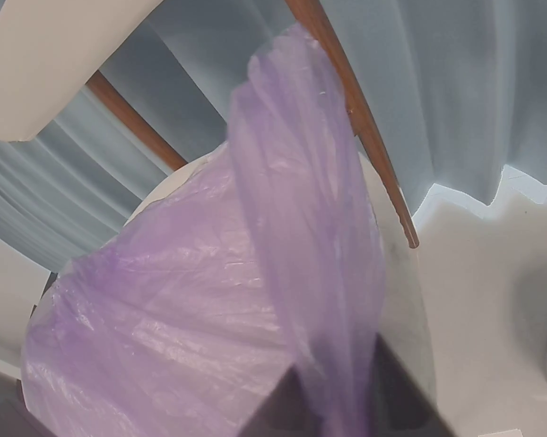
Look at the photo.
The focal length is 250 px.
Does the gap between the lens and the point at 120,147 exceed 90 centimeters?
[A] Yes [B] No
[B] No
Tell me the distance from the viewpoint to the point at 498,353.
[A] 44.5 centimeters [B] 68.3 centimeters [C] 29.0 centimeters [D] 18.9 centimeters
[C] 29.0 centimeters
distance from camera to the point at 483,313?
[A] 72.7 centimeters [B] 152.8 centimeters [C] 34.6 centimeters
[C] 34.6 centimeters
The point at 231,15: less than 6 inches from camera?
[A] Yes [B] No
[B] No
